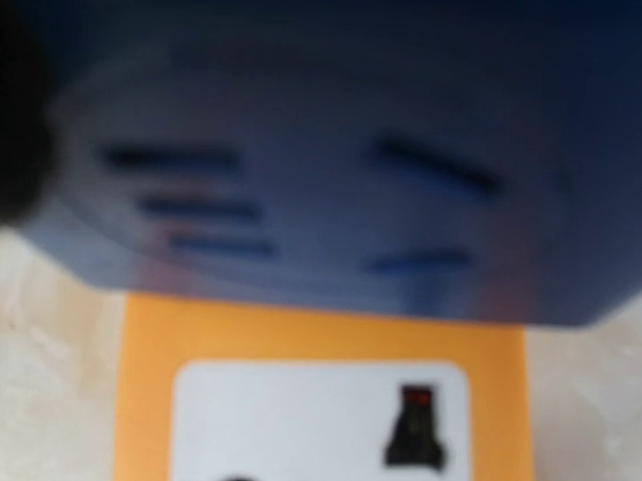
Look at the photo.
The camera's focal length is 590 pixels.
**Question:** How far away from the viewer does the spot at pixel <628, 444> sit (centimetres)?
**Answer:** around 11.8 centimetres

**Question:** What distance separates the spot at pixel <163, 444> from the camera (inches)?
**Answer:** around 2.7 inches

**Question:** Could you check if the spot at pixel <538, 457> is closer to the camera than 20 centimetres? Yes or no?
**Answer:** yes

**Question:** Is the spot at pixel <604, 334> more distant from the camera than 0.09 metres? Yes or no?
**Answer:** yes

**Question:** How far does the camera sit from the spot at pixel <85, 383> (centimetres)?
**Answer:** around 12.9 centimetres

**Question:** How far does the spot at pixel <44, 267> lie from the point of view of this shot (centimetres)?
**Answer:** around 14.1 centimetres

